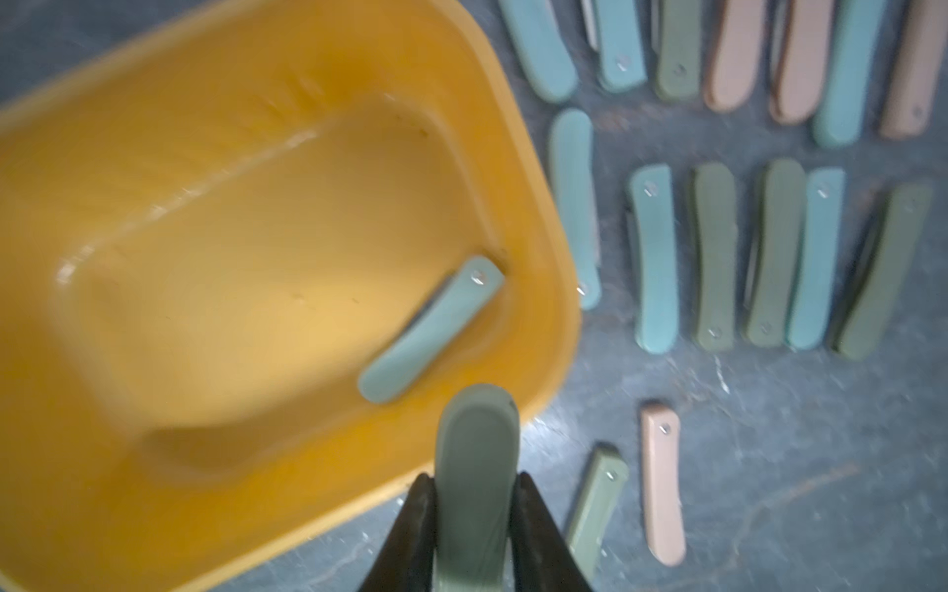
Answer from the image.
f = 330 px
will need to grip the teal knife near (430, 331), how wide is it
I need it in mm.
The physical width of the teal knife near (430, 331) comes out to 24 millimeters.
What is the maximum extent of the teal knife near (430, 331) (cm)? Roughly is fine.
At full length, the teal knife near (430, 331) measures close to 10 centimeters.
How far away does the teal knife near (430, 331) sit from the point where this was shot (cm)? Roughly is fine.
From where the picture was taken, the teal knife near (430, 331) is about 18 centimeters away.
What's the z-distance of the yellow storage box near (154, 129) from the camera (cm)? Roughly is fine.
From where the picture was taken, the yellow storage box near (154, 129) is about 14 centimeters away.
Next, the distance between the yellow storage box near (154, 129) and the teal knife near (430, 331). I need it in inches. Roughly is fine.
The Euclidean distance from the yellow storage box near (154, 129) to the teal knife near (430, 331) measures 6 inches.
